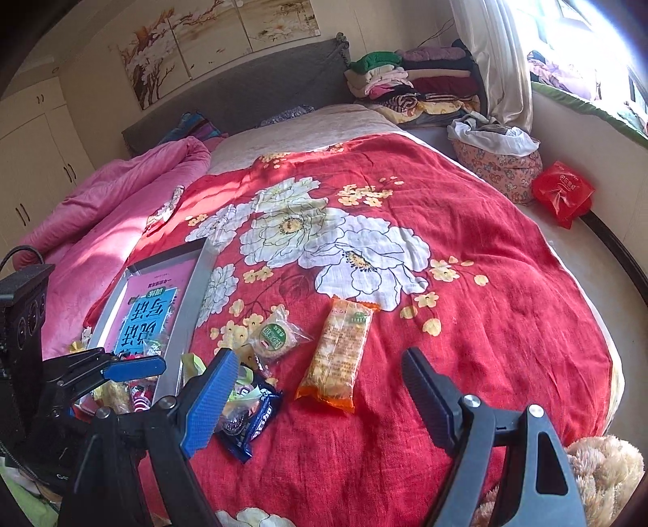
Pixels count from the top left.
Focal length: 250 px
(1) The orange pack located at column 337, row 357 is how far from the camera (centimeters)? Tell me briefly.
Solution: The orange pack located at column 337, row 357 appears at a camera distance of 18.9 cm.
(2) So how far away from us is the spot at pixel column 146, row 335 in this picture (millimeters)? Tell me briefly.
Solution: Measured from the camera, the spot at pixel column 146, row 335 is 288 mm away.
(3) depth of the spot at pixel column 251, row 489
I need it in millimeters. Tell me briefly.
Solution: The range from the camera to the spot at pixel column 251, row 489 is 142 mm.
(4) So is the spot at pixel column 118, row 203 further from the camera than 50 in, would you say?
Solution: No.
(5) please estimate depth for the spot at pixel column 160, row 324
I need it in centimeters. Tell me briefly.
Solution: Looking through the camera, the spot at pixel column 160, row 324 is about 29.8 cm away.
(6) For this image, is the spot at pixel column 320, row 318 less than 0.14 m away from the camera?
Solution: No.
